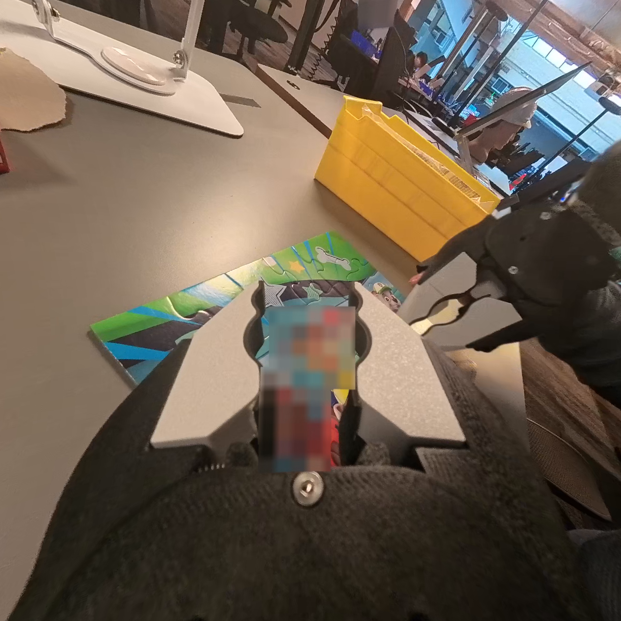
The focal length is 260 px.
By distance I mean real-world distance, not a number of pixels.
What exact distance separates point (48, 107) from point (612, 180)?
36.6 cm

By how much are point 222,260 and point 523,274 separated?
21.9 cm

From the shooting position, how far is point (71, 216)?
0.17m

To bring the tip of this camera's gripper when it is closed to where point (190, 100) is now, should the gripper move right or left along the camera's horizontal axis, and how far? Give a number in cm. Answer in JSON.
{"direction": "left", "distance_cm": 15.4}

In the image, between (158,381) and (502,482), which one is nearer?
(502,482)

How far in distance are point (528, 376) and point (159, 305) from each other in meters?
2.36

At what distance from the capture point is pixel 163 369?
0.08 meters

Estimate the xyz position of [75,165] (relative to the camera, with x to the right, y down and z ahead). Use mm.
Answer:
(-173, -107, 192)

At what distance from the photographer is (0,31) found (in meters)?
0.23

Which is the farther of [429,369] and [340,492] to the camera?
[429,369]

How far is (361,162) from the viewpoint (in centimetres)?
34.5

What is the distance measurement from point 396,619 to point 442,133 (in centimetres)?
222.2

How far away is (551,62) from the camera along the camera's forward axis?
13.599ft

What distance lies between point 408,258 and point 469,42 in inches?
251.79

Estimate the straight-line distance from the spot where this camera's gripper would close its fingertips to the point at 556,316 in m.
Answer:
0.17

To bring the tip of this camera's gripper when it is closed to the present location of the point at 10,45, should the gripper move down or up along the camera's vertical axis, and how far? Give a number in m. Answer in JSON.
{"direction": "up", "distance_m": 0.218}

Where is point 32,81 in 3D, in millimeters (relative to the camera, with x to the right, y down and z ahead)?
(-227, -186, 213)

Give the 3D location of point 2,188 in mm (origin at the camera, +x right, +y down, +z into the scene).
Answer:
(-185, -73, 156)

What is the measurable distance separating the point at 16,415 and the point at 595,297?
37.0cm

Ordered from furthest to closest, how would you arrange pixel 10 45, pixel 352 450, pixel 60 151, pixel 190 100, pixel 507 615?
pixel 190 100, pixel 10 45, pixel 60 151, pixel 352 450, pixel 507 615

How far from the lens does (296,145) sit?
1.430ft

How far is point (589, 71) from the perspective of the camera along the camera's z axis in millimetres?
4021

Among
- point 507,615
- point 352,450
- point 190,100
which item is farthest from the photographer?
point 190,100

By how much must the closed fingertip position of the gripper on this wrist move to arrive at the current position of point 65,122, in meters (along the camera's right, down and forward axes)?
(-0.200, -0.138, 0.060)

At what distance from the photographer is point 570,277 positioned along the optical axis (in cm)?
17.1

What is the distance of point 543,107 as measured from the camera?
4273mm

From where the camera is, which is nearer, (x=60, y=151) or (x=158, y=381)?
(x=158, y=381)
